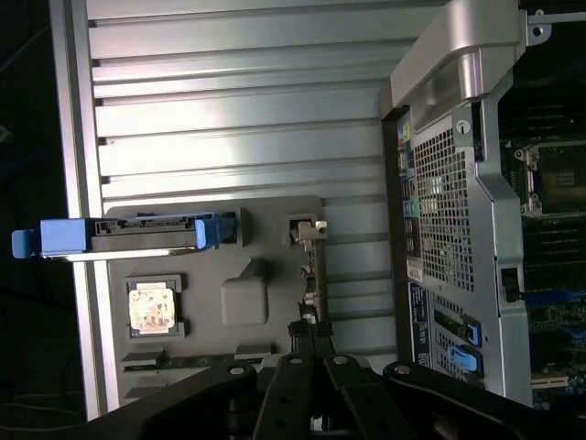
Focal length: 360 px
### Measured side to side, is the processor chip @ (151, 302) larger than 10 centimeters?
no

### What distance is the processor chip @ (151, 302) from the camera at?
Around 34.8 centimeters.

